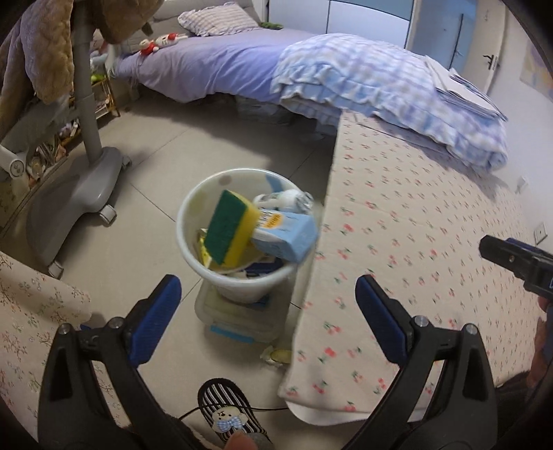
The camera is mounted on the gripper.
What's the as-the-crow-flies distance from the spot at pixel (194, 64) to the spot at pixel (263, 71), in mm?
About 366 mm.
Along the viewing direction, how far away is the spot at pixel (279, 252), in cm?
About 24.6 cm.
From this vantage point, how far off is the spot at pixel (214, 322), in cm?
About 36.1 cm.
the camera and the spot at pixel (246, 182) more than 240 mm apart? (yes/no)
Yes.
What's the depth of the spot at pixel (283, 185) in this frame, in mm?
About 323 mm.
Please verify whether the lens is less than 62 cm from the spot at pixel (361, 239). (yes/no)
Yes.
